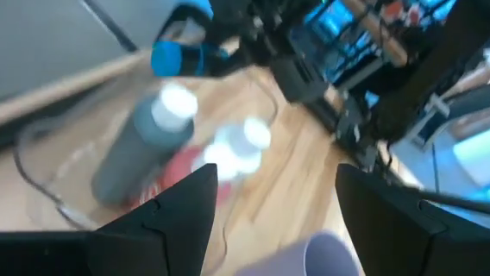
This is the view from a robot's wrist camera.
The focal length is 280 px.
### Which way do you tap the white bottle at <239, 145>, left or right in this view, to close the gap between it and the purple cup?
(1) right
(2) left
1

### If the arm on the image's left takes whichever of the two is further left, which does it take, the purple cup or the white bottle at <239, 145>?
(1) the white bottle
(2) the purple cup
1

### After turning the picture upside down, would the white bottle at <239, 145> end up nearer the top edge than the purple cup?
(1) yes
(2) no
2

